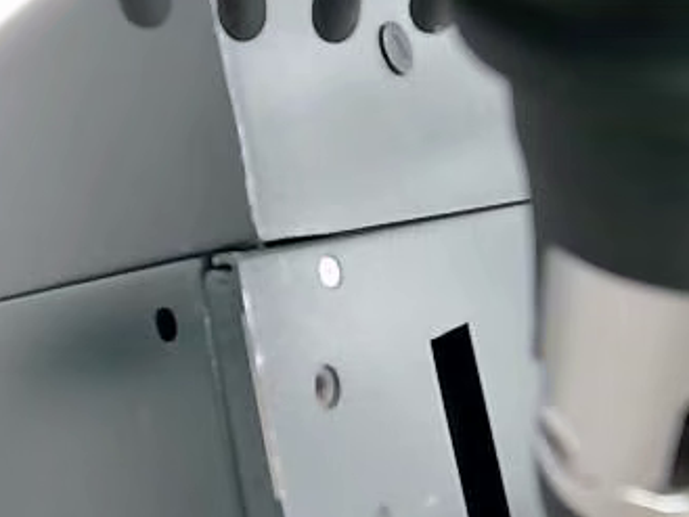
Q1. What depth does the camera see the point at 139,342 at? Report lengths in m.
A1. About 0.220m from the camera.

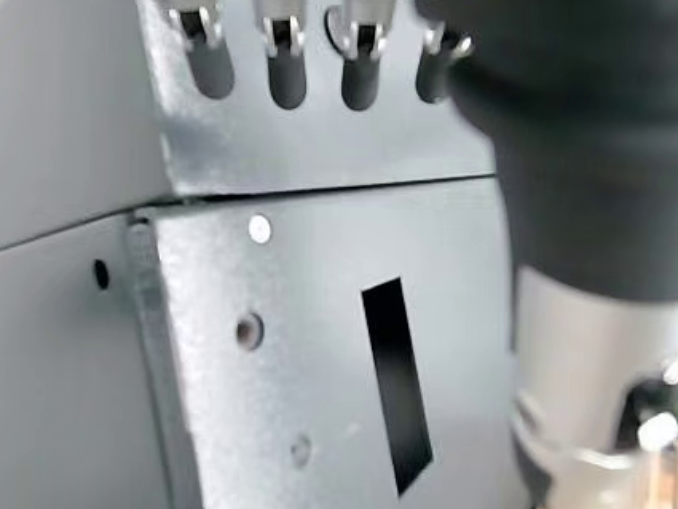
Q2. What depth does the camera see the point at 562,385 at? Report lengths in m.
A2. About 0.077m from the camera.

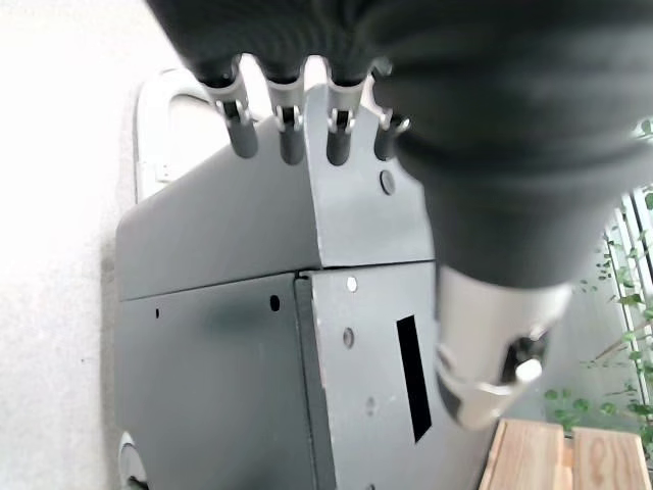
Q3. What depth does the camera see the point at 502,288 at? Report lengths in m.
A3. About 0.072m from the camera.

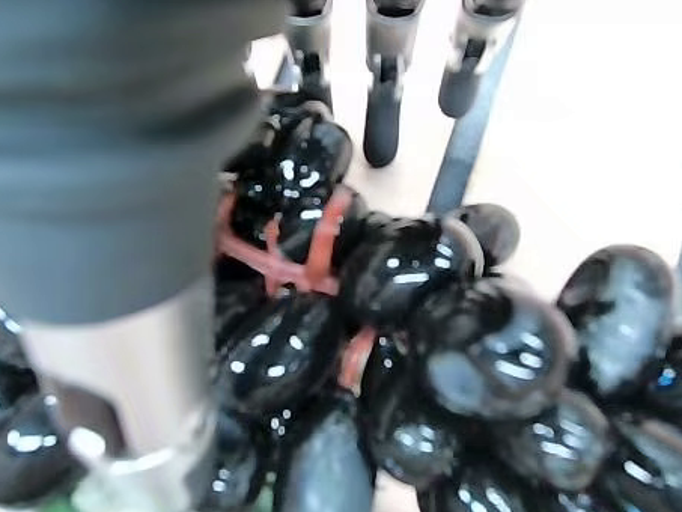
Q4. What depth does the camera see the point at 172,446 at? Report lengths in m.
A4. About 0.078m from the camera.

